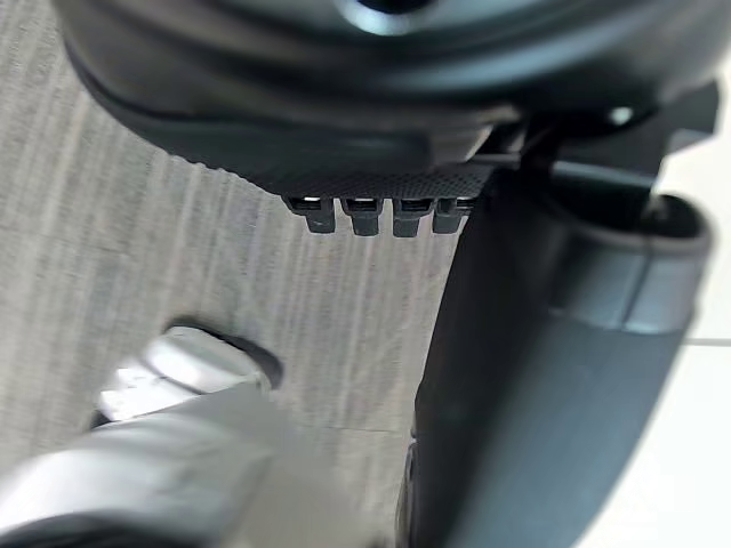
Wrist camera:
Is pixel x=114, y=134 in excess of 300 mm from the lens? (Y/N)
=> Y.
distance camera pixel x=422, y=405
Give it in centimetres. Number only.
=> 6.7
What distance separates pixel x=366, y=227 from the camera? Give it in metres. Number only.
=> 0.137
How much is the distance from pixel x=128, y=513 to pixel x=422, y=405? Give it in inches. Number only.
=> 6.3
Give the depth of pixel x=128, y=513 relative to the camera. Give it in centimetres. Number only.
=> 14.7
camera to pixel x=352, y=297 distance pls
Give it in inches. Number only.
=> 25.1
